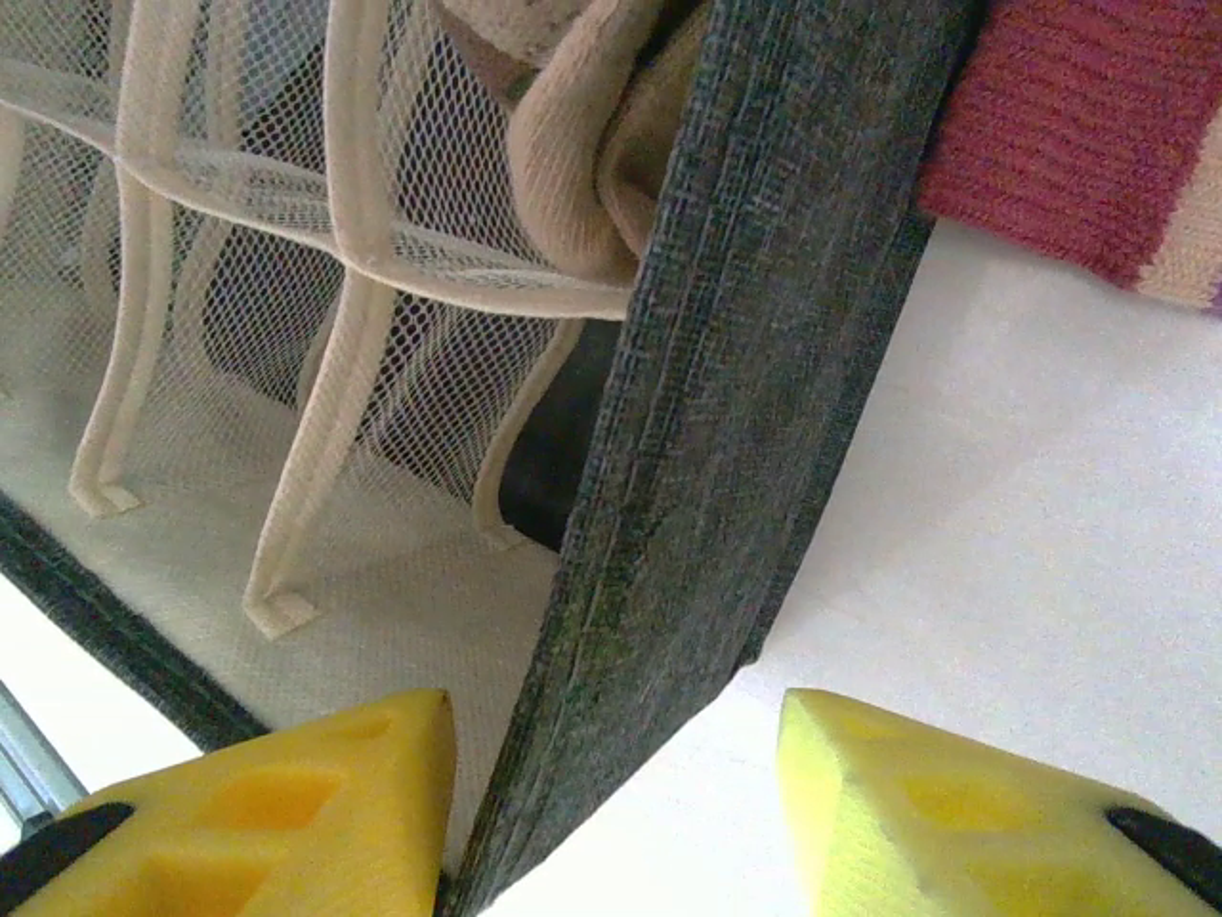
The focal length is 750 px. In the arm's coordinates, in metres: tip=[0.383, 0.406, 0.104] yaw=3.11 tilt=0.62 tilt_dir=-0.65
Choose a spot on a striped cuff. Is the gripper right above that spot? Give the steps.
Striped cuff: at (1079, 134)
Going straight down, the gripper lands at: (618, 726)
Offset right in the image ≈ 0.045 m
Offset up in the image ≈ 0.084 m
Image right, in the arm's axes = (cos(yaw), sin(yaw)) = (cos(3.11), sin(3.11)) = (-1.000, 0.032)
Image up, in the arm's axes = (-sin(yaw), cos(yaw)) = (-0.032, -1.000)
Move = offset right × image right + offset up × image up = 0.045 × (-1.000, 0.032) + 0.084 × (-0.032, -1.000) = (-0.048, -0.083) m
Target = tip + move = (0.383, 0.406) + (-0.048, -0.083) = (0.335, 0.323) m
Distance to move = √((-0.048)² + (-0.083)²) = 0.096 m
Lined up (within 0.02 m)? 0.096 ≥ 0.02, so no
